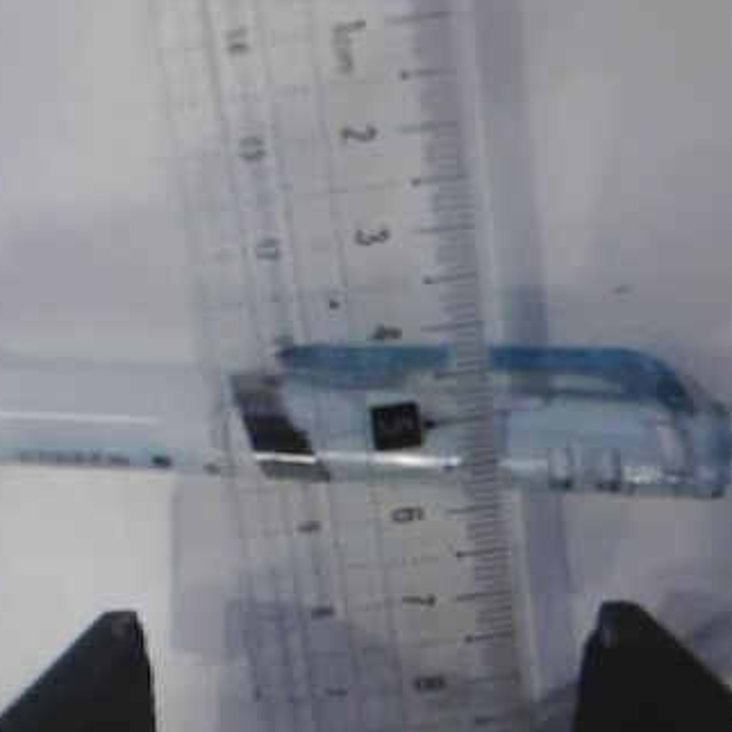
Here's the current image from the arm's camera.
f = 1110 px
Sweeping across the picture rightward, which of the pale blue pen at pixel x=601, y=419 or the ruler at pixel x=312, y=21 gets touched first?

The ruler

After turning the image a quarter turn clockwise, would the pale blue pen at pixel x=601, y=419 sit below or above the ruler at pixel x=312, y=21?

Below

